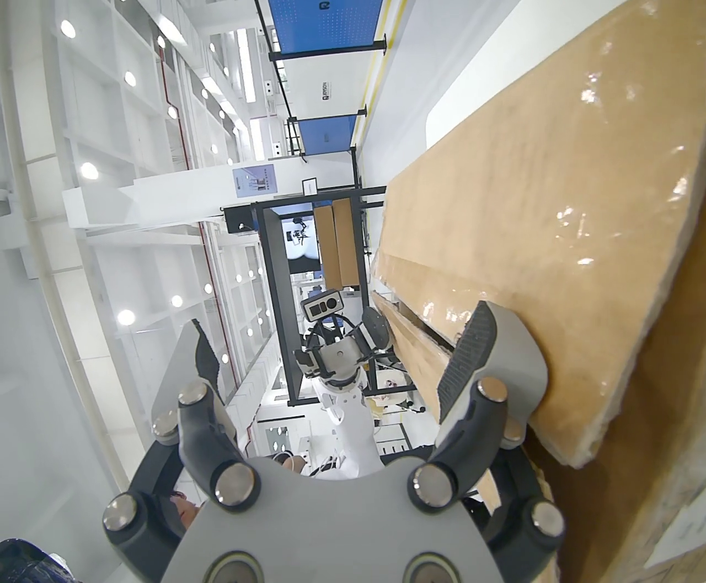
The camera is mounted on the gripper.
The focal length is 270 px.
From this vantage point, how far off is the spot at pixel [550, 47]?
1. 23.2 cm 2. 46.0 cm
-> 1. 23.2 cm
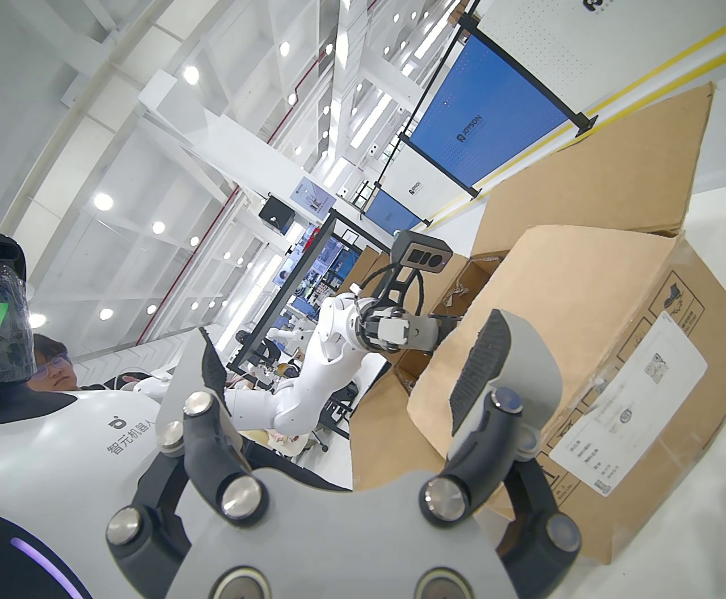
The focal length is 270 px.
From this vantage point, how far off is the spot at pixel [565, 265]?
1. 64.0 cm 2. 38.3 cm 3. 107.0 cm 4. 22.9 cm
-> 4. 22.9 cm
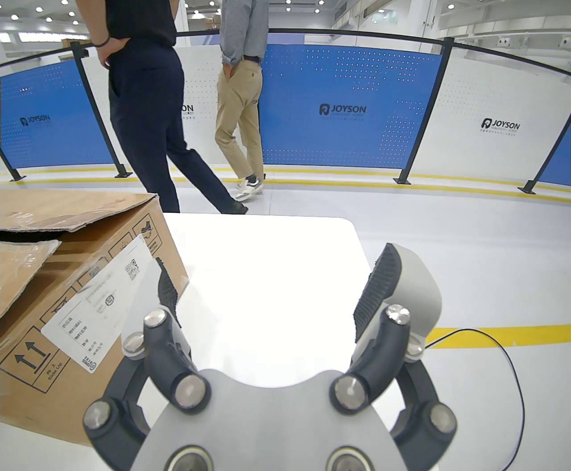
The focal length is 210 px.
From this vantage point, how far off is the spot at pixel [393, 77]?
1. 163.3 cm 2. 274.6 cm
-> 1. 163.3 cm
